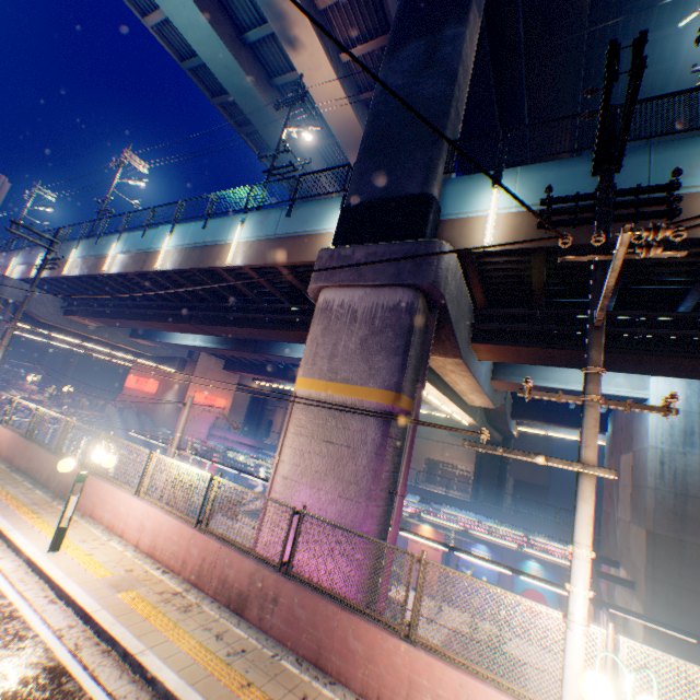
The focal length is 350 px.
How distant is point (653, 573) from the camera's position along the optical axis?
12.2 metres

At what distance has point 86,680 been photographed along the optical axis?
192 inches

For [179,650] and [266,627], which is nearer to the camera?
[179,650]

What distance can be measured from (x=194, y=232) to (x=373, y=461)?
1396 cm

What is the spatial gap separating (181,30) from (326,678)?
28353 millimetres

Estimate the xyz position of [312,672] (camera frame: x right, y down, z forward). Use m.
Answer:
(-0.62, 5.30, 5.76)

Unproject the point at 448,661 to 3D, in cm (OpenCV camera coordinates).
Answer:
(142, 446, 502)

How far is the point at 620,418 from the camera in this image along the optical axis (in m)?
18.9

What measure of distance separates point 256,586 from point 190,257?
13822 millimetres

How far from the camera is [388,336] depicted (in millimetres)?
9039

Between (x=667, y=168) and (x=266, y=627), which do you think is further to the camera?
(x=667, y=168)

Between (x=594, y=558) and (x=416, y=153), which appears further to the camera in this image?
(x=594, y=558)

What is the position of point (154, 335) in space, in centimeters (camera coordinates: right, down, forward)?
(-1740, -132, 3119)

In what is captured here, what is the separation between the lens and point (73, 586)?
6570 millimetres

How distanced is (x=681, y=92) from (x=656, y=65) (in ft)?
51.9

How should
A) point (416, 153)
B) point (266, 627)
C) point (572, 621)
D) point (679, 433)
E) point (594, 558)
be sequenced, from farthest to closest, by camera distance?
1. point (594, 558)
2. point (679, 433)
3. point (416, 153)
4. point (266, 627)
5. point (572, 621)

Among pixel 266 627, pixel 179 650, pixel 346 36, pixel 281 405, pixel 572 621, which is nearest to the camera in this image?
pixel 572 621

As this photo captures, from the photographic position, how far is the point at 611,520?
735 inches

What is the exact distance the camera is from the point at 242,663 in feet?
18.4

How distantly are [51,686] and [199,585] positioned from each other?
2.94 metres

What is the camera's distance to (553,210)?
19.4 feet

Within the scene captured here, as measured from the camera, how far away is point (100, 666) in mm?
5160

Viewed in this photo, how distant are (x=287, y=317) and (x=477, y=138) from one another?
398 inches
